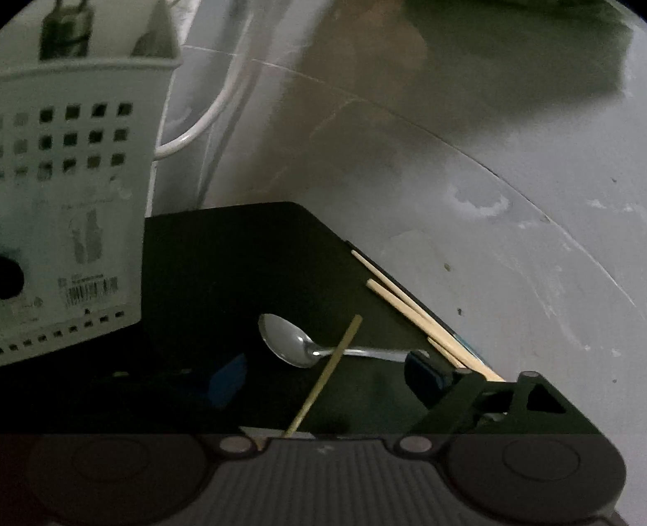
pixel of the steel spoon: (297, 343)
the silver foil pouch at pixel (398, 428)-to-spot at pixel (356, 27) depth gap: Can't see any silver foil pouch
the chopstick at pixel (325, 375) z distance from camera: 18.7cm
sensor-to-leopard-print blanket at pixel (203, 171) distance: Leopard-print blanket not found
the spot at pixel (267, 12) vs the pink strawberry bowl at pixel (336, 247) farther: Can't see any pink strawberry bowl
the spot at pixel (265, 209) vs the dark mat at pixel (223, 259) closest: The dark mat at pixel (223, 259)
